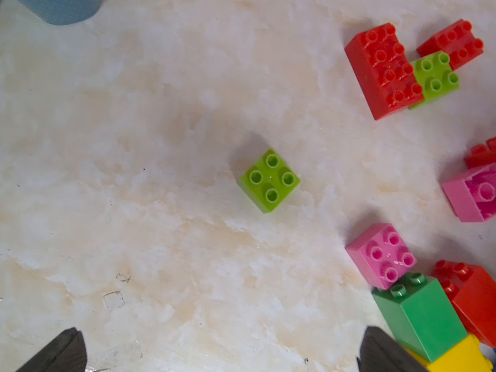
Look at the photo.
Along where the gripper points, the separation between its tips and the pink brick seen at <478, 192> is 12.5 cm.
Along where the gripper points, the separation between its tips and the stray lime brick seen at <267, 181> is 11.9 cm.
In the left-right direction, the stray lime brick seen at <267, 181> is displaced from the claw by 3.5 cm to the right.
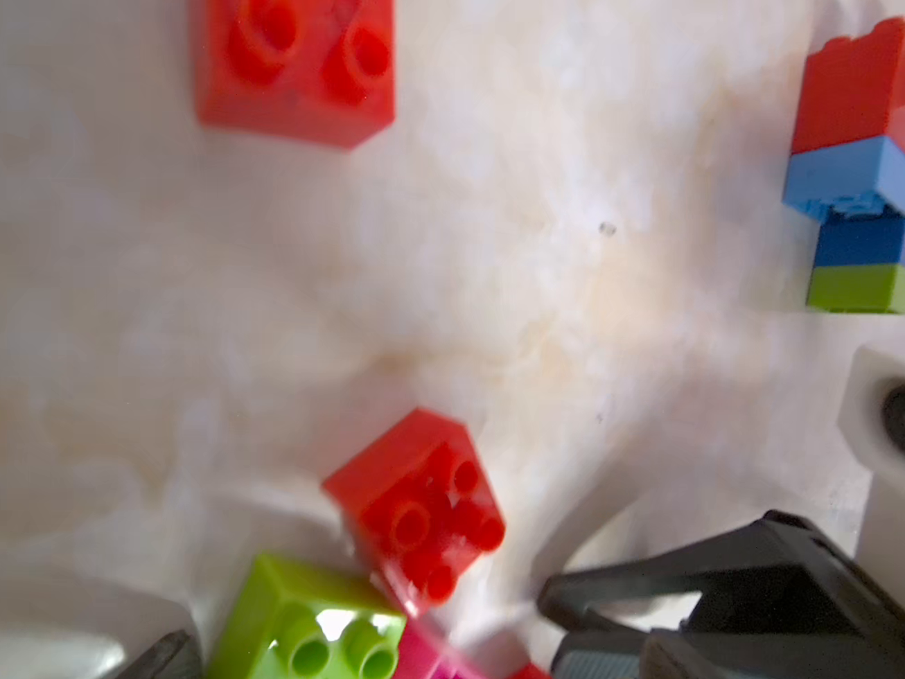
Along where the gripper points, the separation between its tips and the blue brick seen at <856, 180> is 15.1 cm.
Along where the gripper points, the separation between its tips and the red lego brick seen at <860, 93> is 16.5 cm.
In the left-right direction, the red lego brick seen at <860, 93> is displaced from the claw by 18.9 cm to the right.
